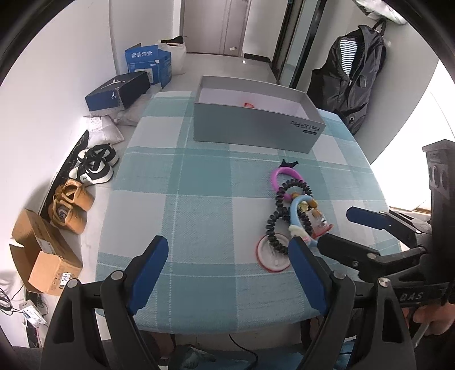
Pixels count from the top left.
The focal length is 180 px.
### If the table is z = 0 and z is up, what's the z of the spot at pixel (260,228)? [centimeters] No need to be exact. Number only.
0

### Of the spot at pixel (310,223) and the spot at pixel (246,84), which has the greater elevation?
spot at pixel (246,84)

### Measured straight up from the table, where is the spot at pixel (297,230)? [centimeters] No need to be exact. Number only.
3

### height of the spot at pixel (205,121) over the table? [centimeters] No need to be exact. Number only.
4

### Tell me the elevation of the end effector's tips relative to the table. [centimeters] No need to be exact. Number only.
4

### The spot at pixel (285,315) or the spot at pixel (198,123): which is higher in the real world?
spot at pixel (198,123)

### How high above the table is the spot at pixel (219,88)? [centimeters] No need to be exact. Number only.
4

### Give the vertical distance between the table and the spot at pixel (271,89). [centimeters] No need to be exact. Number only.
5

